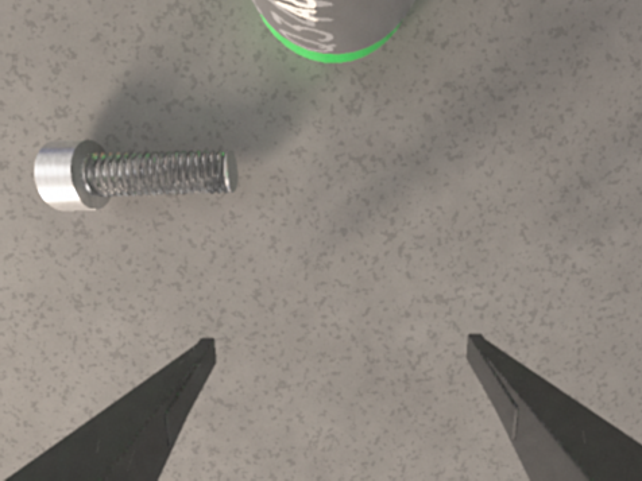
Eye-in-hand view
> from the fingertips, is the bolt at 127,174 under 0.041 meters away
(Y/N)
N
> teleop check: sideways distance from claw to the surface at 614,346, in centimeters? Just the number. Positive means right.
12.3
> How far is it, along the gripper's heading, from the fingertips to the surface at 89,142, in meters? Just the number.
0.016
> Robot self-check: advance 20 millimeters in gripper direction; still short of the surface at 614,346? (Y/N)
Y
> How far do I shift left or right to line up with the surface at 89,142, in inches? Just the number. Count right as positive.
-3.5
